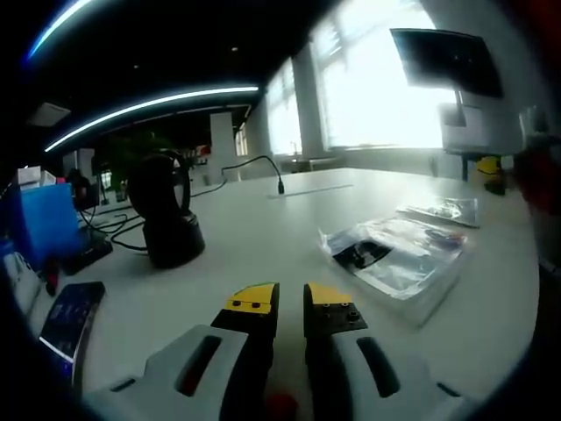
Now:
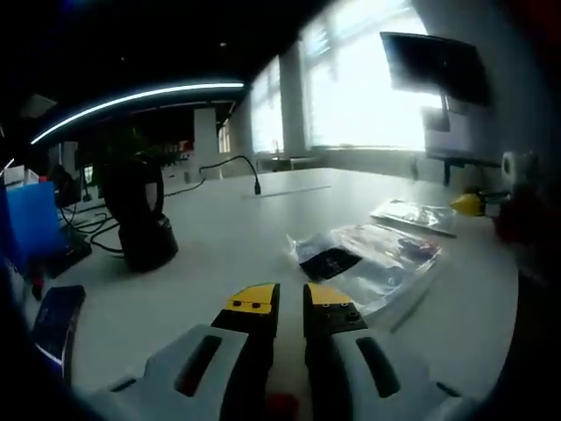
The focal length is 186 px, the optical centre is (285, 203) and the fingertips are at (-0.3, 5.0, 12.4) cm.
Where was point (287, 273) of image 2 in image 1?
[321, 266]
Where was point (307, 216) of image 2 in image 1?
[331, 213]
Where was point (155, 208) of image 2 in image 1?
[182, 204]
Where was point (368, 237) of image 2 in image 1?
[396, 229]
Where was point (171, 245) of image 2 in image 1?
[198, 242]
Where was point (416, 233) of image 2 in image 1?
[442, 225]
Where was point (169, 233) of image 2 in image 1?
[196, 230]
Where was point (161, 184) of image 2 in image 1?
[188, 181]
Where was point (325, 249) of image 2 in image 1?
[355, 242]
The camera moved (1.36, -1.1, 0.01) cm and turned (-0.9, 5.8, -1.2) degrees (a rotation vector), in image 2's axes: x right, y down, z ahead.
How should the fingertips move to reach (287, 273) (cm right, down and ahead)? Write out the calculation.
Match in image 1: (321, 266)
Lens distortion: too large to triangulate
Depth by eye ~ 18.2 cm
Right of the camera ~ 0.2 cm
Down from the camera ~ 7.2 cm
From the fingertips = (right, down, depth) - fingertips = (0.2, 7.2, 18.2) - (-0.3, 5.0, 12.4) = (0.5, 2.2, 5.8) cm
Would the fingertips close on that exact spot? no
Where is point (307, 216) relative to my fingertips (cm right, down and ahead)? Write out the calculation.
Match in image 1: (331, 213)
Lens distortion: small
Corrected for the turn = (331, 213) rotated by (0.9, -5.8, 1.2) degrees = (311, 211)
Disparity in y = 211 - 216 = -5 px, too small to triangulate
Depth by eye ~ 36.0 cm
Right of the camera = (x - centre x) * depth / focal length = (307 - 285) * 36.0 / 186 = 4.3 cm
Down from the camera = (y - centre y) * depth / focal length = (216 - 203) * 36.0 / 186 = 2.5 cm
From the fingertips = (right, down, depth) - fingertips = (4.3, 2.5, 36.0) - (-0.3, 5.0, 12.4) = (4.6, -2.5, 23.6) cm
Would the fingertips close on that exact spot? no
